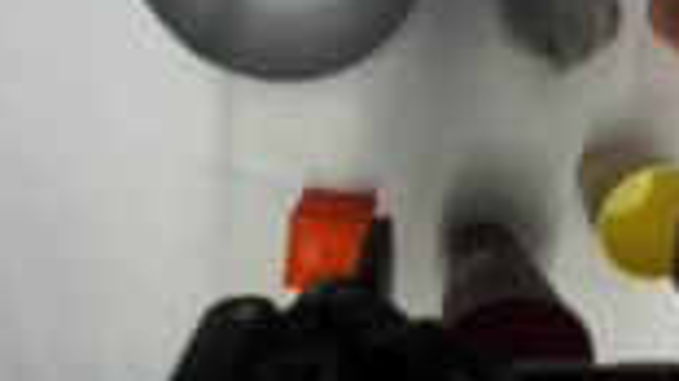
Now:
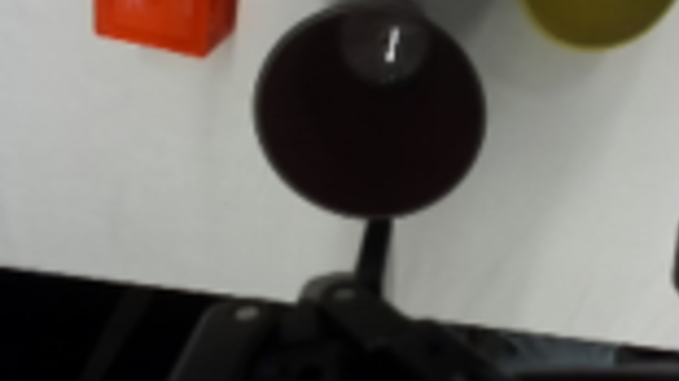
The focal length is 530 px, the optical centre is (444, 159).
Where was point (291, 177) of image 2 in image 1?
out of view
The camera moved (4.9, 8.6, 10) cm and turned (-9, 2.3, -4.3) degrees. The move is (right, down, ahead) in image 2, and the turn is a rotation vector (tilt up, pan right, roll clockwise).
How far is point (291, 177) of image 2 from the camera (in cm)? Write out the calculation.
Match in image 1: out of view, so can't triangulate
Depth by eye ≈ 22.6 cm
